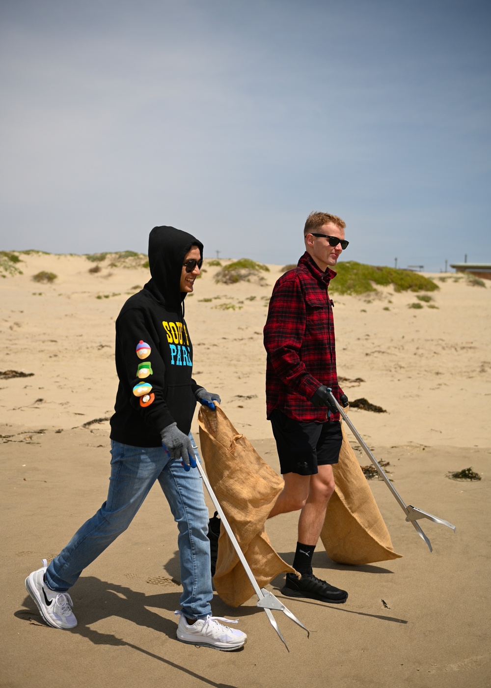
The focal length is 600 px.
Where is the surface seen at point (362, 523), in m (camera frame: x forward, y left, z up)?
(3.71, -0.72, -1.10)

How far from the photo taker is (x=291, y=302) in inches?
133

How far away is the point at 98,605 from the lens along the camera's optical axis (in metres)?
3.25

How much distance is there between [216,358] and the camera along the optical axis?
12047 mm

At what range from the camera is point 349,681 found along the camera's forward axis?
2.62 meters

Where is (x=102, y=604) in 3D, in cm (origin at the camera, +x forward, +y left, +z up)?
(326, 77, -141)

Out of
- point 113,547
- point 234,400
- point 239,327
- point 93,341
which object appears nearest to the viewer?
point 113,547

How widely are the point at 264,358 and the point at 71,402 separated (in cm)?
459

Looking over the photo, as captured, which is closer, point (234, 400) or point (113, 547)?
point (113, 547)

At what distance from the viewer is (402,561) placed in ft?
12.8

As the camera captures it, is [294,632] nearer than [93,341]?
Yes

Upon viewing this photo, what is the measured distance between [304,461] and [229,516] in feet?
1.66

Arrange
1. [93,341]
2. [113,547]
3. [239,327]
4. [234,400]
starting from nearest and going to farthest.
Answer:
[113,547] < [234,400] < [93,341] < [239,327]

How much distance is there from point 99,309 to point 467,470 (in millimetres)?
14646

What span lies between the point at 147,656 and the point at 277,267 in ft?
124

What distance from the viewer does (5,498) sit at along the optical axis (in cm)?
475

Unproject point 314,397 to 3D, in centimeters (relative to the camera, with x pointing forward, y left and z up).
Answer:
(321, -37, -29)

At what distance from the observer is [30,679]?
8.38 feet

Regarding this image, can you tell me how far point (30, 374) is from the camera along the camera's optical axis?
994 cm

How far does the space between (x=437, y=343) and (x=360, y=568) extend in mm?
11117

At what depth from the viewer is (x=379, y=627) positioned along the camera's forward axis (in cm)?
305

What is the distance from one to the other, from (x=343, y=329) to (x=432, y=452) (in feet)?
32.4

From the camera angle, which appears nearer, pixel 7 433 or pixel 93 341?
pixel 7 433
